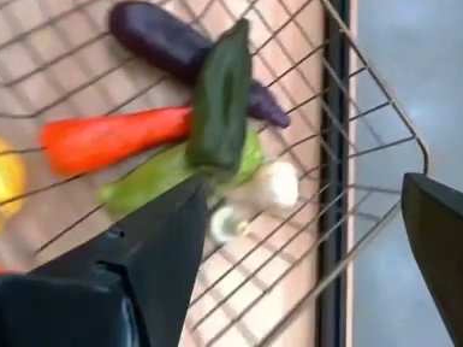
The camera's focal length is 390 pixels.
Prompt: how far left-right is the lighter green vegetable seen at (148, 178) relative to the hand
Use centimeters.
Response: 9.1cm left.

Prompt: If the end effector wanted to touch the purple eggplant seen at (178, 51), how should it shift along each of its own axes (centimeters)?
Response: 7.5cm left, 0.6cm up, 20.9cm forward.

Prompt: Compared with the jaws, is the dark green cucumber seen at (221, 94) on the left or the right?
Response: Left.

Prompt: What forward advance puts the fingertips level with the white garlic seen at (267, 189) (centimeters)?
Response: Roughly 17.6cm.

Prompt: lateral delta fingertips to the white garlic seen at (267, 189)
Use centimeters.
Response: 0.6cm left.

Prompt: Lateral offset direction of the carrot seen at (113, 136) relative to the TCP: left or right?
Response: Left.

Prompt: The carrot seen at (113, 136) — depth (centimeters)?
Response: Roughly 28.0cm.

Prompt: How far forward of the tool tip is the lighter green vegetable seen at (148, 178), along the tool axis (centimeters)?
Response: Roughly 15.2cm.

